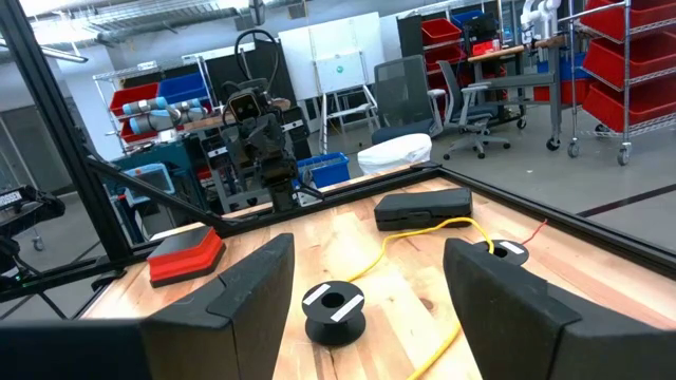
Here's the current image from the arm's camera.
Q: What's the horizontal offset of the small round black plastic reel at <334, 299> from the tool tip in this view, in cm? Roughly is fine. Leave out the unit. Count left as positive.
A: 2
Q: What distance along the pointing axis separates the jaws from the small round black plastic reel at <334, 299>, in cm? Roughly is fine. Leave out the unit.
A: 22
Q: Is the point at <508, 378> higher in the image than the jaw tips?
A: no
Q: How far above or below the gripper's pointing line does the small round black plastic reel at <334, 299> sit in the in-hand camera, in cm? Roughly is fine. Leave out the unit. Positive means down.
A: 19
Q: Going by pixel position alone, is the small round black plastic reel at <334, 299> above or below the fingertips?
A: below
